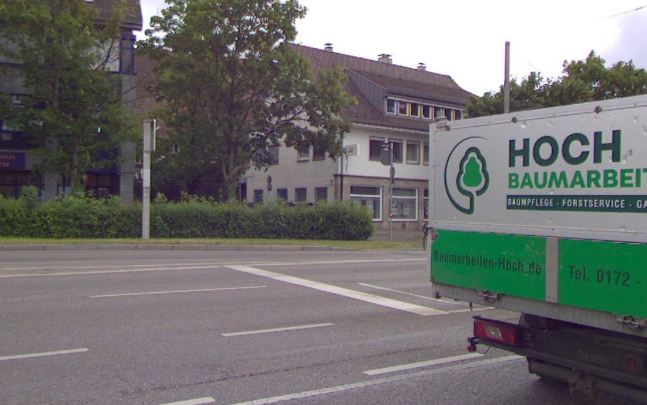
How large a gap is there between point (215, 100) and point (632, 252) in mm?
32479

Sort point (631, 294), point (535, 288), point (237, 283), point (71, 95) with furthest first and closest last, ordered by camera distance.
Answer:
point (71, 95), point (237, 283), point (535, 288), point (631, 294)

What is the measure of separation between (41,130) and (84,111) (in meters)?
2.04

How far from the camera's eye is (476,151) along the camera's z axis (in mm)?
3444

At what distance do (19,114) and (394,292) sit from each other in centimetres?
2580

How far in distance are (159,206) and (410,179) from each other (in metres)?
19.4

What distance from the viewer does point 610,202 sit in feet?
9.20

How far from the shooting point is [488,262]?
337cm

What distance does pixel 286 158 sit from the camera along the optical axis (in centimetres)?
4067

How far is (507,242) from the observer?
3.25m

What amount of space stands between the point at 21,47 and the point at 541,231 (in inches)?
1109

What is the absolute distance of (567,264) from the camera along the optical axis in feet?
9.89

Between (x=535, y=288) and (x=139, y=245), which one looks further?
(x=139, y=245)

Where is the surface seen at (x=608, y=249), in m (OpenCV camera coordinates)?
(1.29, 0.20, 2.88)

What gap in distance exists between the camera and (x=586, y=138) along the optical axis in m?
2.93

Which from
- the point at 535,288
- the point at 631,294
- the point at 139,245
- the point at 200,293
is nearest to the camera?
the point at 631,294

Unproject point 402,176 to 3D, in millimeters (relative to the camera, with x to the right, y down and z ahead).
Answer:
(492, -163, 3896)

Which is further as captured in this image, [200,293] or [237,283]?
[237,283]

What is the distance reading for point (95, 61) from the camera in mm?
31384

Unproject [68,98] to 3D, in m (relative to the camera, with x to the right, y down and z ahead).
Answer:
(-11.31, -4.40, 25.72)

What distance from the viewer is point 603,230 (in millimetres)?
2892

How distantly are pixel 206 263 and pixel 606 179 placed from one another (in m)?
10.7

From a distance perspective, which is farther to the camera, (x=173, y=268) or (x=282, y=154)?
(x=282, y=154)
